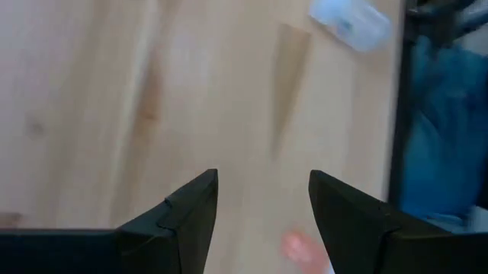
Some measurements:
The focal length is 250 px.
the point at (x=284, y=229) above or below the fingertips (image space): below
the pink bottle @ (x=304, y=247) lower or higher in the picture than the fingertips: lower
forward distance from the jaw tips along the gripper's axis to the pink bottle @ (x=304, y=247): 2.6in
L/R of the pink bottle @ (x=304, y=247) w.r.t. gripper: right
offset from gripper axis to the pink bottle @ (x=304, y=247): right 1.5in, down 4.0in
